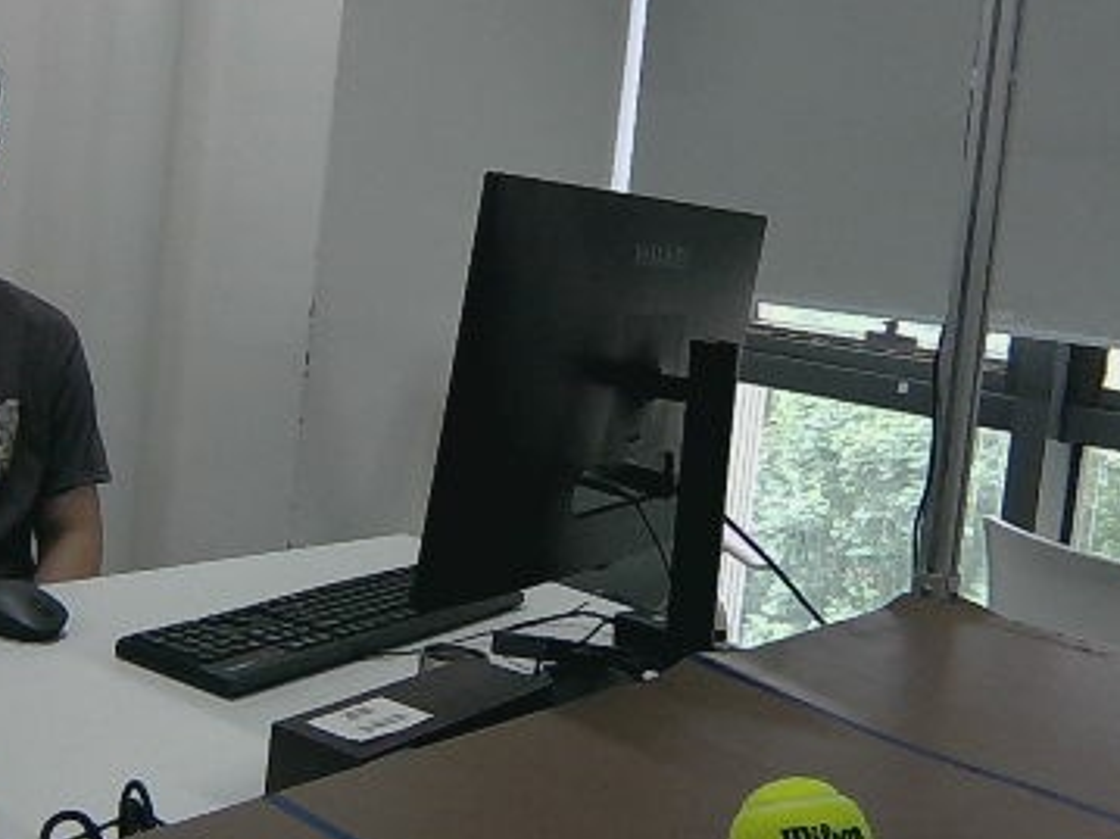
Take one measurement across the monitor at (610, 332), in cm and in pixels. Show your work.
Actual span ~ 31.6 cm
Opposite edges: (569, 579), (633, 194)
Span in pixels = sqrt((633 - 569)**2 + (579 - 194)**2) = 390 px
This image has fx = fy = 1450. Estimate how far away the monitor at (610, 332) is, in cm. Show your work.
Distance = focal length * actual span / span in pixels = 1450 * 31.6 / 390 = 117.5 cm
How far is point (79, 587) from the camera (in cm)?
142.9
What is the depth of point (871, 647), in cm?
115.3
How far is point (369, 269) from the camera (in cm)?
242.5
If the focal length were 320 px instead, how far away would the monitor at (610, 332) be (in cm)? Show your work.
Distance = focal length * actual span / span in pixels = 320 * 31.6 / 390 = 25.9 cm
